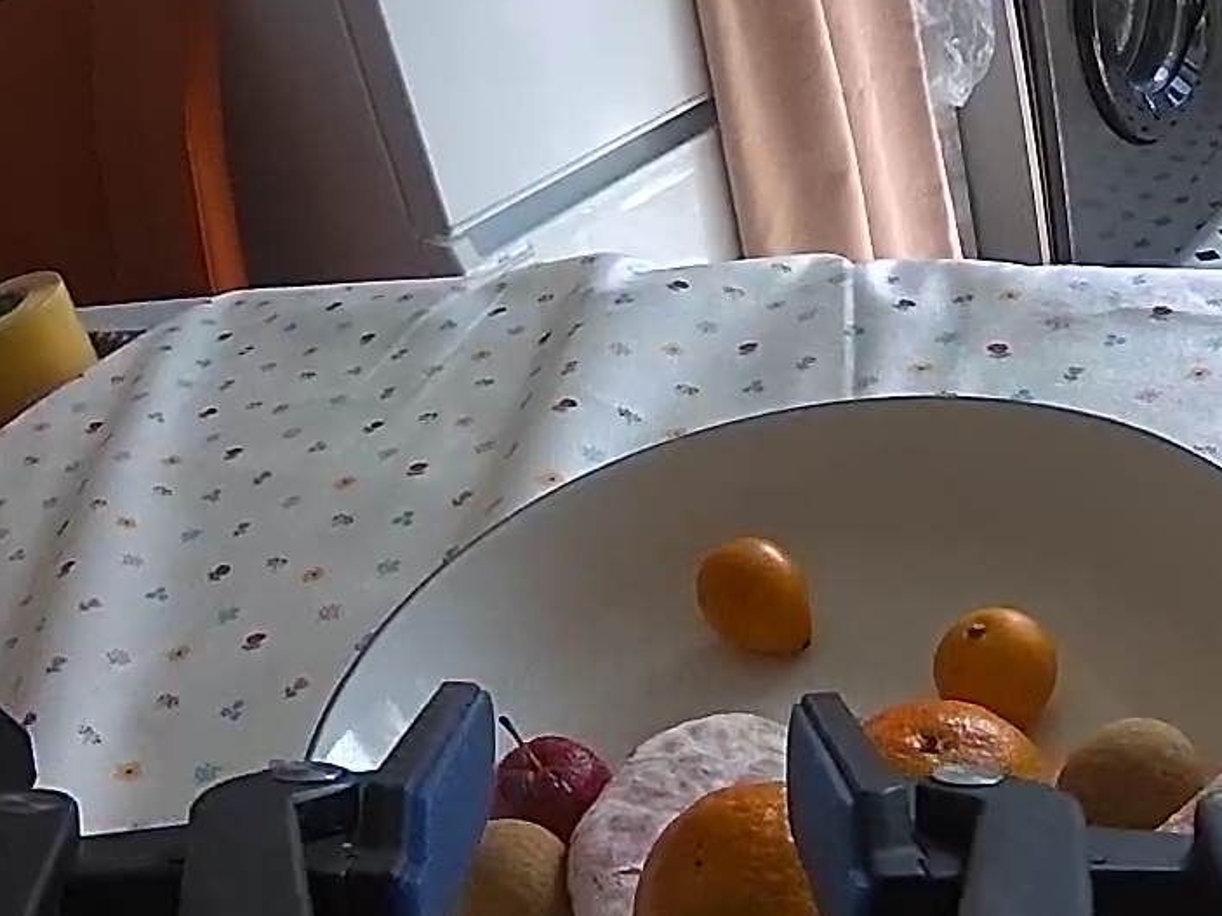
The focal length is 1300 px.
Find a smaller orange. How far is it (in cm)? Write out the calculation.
Position in the image: (746, 588)
Endpoints: (753, 537), (753, 652)
Size in the image = 652 − 537 = 115 px
True size ≈ 2.6 cm
Depth = focal length × true size / size in the image = 1300 × 2.6 / 115 = 29.4 cm
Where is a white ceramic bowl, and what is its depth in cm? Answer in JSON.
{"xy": [1181, 595], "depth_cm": 25.1}
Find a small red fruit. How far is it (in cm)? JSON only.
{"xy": [553, 776], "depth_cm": 24.9}
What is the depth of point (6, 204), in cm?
119.3
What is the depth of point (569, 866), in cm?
23.0
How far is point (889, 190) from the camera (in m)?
1.326
